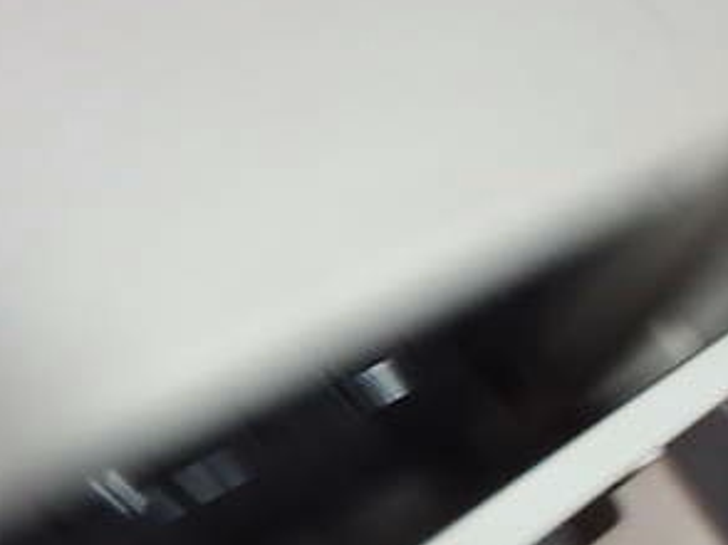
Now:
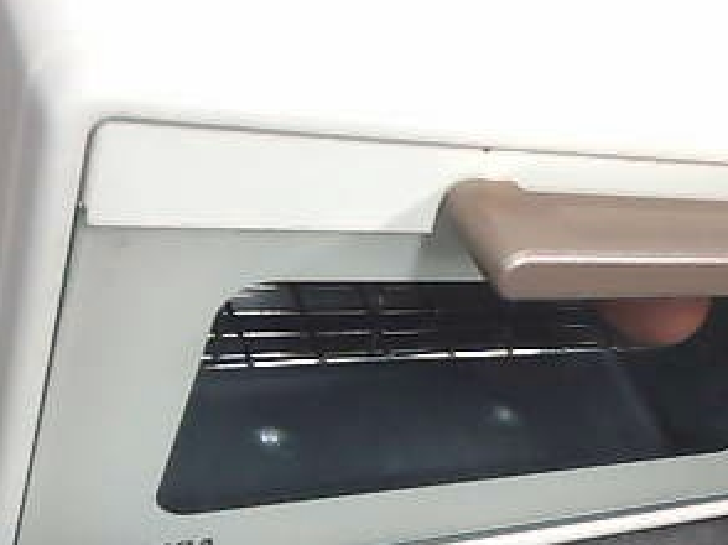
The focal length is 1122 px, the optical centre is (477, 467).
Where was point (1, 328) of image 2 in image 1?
out of view
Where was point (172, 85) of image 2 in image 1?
out of view
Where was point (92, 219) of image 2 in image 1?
out of view
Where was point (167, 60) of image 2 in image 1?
out of view
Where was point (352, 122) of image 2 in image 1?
out of view
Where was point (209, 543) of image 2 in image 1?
out of view
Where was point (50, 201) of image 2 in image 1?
out of view
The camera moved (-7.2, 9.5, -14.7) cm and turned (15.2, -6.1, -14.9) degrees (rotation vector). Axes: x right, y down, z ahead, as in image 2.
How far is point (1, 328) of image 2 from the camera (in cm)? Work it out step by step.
Same point in image 1: out of view, so can't triangulate
Depth by eye ~ 23.1 cm
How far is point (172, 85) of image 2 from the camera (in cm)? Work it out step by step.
Same point in image 1: out of view, so can't triangulate
Depth by eye ~ 19.5 cm
